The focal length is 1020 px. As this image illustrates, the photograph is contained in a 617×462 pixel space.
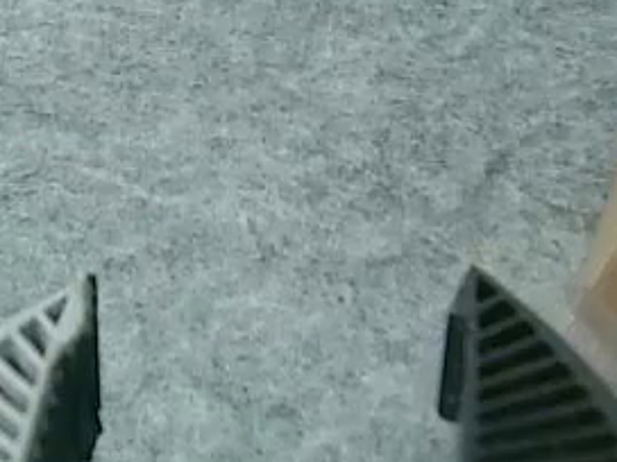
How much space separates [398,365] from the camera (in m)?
0.26

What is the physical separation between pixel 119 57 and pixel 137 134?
0.03 meters

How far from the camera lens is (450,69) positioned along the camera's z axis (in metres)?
0.33

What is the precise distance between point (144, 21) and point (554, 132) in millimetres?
132

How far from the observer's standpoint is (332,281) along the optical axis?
0.28 metres

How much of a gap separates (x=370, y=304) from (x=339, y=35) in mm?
100

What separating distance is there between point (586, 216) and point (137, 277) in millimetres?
131

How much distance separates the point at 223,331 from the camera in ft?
0.86

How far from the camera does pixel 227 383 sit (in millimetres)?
255

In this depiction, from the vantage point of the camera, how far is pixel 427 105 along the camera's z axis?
317mm

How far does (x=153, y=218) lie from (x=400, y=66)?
9.8cm

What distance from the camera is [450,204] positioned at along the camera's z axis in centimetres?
29.7

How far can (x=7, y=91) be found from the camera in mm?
301

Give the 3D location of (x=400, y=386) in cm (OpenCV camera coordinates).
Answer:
(2.2, 3.8, 26.1)

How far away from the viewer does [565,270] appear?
0.29 metres

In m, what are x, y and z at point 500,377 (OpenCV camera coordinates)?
(0.019, 0.014, 0.106)

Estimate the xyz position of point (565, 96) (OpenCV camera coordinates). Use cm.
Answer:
(8.0, -4.2, 32.6)

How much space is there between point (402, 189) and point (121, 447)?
0.11m

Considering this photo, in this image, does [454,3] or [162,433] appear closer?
[162,433]
